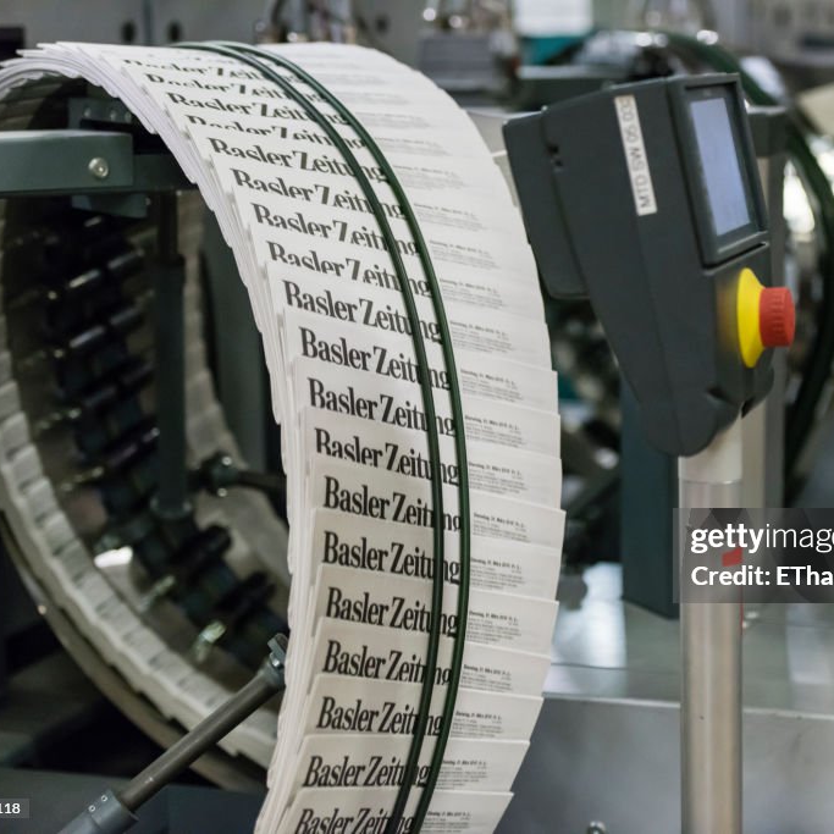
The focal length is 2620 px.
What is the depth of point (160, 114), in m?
1.819
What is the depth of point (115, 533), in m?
2.347
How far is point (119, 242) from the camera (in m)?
2.402
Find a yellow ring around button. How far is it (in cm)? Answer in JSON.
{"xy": [749, 318], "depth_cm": 166.4}
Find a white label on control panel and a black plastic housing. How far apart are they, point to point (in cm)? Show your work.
White label on control panel: pixel (636, 155), depth: about 164.4 cm
Black plastic housing: pixel (650, 248), depth: about 164.8 cm
Difference across the image: about 5.9 cm
Depth difference = 164.8 - 164.4 = 0.4 cm
Total distance = sqrt(difference across the image^2 + depth difference^2) = sqrt(5.9^2 + 0.4^2) = 5.9 cm
